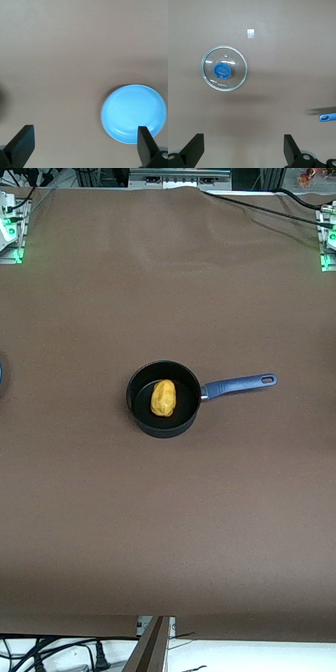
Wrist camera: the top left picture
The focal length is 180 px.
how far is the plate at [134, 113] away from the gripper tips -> 41.5 centimeters
